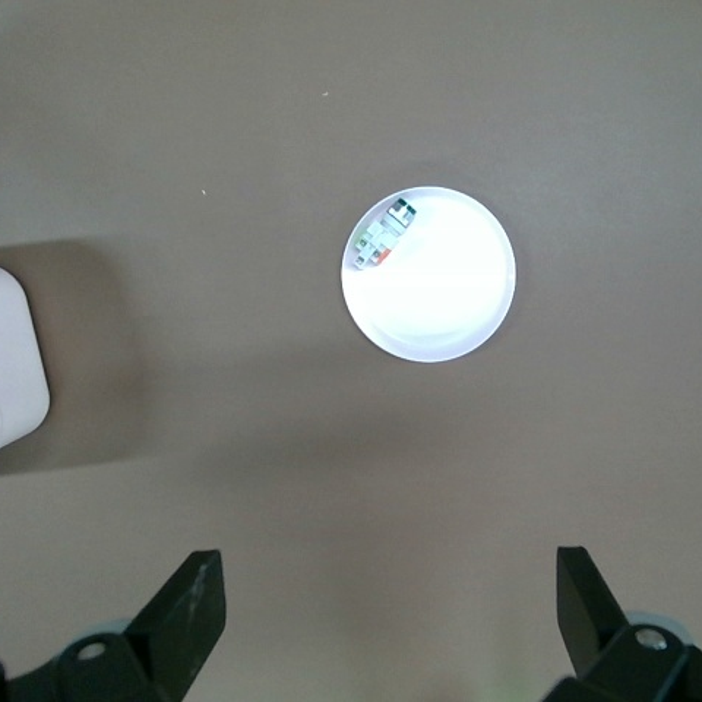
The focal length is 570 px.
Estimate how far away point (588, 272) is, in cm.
61.1
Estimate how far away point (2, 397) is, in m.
0.556
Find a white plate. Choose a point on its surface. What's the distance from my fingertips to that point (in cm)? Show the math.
Where the fingertips would meet: at (390, 559), depth ≈ 16.4 cm
White plate: at (429, 306), depth ≈ 61.9 cm
Ahead = object depth − fingertip depth = 61.9 − 16.4 = 45.5 cm
Right of the fingertips ≈ 1.3 cm
Down from the fingertips ≈ -11.1 cm
Total distance = √(ahead² + right² + down²) = √(45.5² + 1.3² + (-11.1)²) = 46.9 cm
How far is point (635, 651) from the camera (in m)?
0.101
